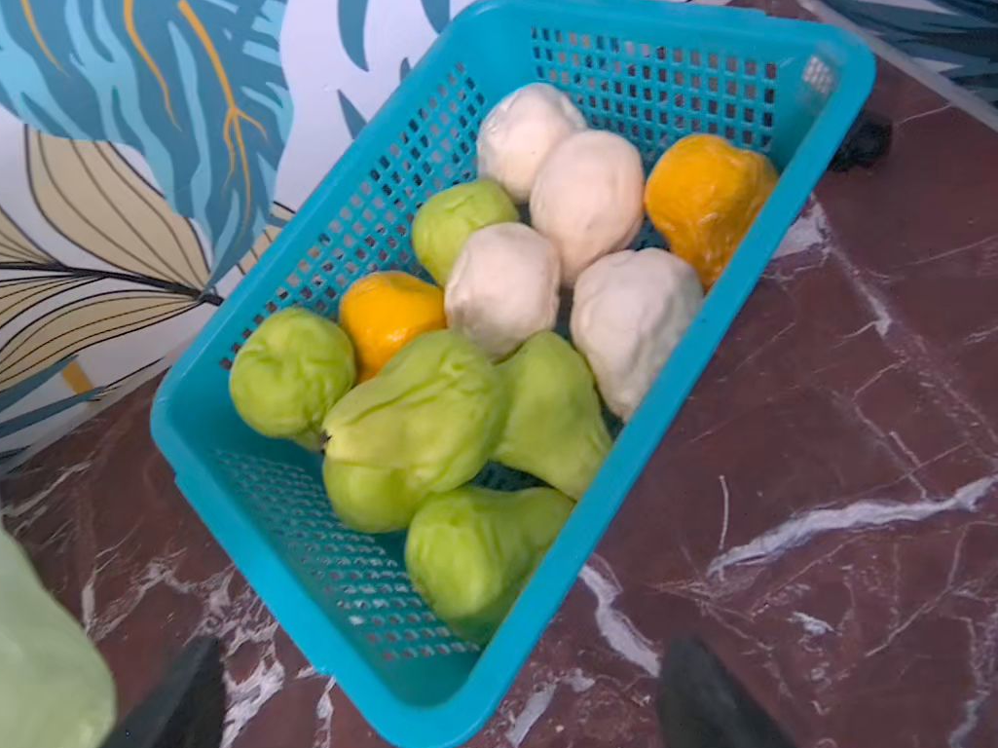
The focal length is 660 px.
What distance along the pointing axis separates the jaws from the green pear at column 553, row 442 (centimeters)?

20.7cm.

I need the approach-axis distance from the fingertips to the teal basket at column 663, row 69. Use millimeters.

344mm.

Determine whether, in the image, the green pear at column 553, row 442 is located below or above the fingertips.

Above.

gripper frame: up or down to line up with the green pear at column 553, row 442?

Down.

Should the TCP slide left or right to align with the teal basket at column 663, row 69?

Right.

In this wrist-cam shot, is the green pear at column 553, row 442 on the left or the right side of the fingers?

Right.

